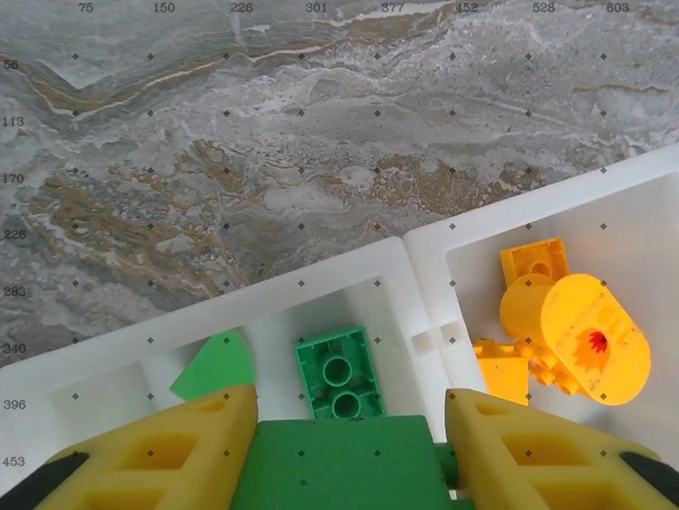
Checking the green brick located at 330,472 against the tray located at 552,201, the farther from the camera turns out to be the tray.
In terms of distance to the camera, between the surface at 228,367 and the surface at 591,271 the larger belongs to the surface at 591,271.
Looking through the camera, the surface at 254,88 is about 203 mm away.
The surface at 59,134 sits 186 mm from the camera.
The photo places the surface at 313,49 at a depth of 210 mm.
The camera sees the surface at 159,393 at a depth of 183 mm.
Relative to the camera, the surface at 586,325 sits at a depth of 177 mm.
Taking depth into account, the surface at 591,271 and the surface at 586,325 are 48 mm apart.
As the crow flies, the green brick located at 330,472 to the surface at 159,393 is 134 mm.
